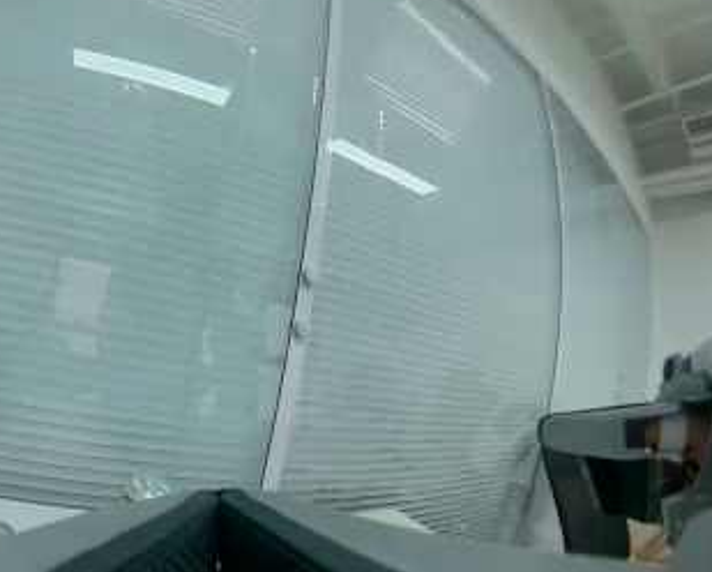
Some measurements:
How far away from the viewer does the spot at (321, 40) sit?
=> Approx. 28.8 inches
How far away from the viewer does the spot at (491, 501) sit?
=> Approx. 40.2 inches
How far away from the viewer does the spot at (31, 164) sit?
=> Approx. 14.0 inches
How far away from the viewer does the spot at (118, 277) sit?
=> Approx. 17.0 inches
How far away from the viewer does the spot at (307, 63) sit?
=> Approx. 27.4 inches
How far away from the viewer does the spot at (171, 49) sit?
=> Approx. 20.3 inches
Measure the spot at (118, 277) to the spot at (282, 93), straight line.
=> Approx. 18.8 inches
